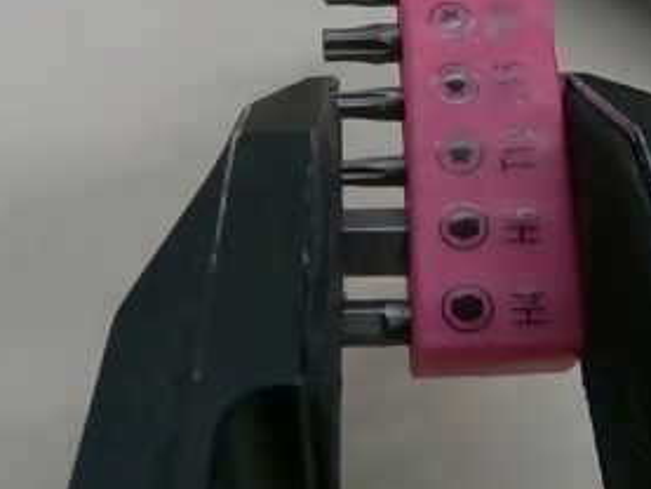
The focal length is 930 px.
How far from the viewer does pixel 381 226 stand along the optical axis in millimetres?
87

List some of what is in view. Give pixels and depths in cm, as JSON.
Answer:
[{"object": "pink bit holder", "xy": [480, 149], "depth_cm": 8.7}]

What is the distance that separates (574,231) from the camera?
0.083 meters

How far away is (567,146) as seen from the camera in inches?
3.37

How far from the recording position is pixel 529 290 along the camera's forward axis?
82 millimetres

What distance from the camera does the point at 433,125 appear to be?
8.8cm

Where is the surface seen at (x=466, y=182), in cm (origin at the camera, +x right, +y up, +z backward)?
(1.3, 0.6, -8.6)

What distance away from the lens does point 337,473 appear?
66 millimetres

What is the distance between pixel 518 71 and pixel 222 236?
38 millimetres

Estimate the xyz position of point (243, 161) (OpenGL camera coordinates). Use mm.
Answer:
(-6, 7, -73)

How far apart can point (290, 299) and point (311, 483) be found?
0.012 metres

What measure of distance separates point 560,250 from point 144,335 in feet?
0.126

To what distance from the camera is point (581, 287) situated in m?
0.081

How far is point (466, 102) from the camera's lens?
0.089 meters

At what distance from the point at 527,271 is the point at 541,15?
2.8 cm
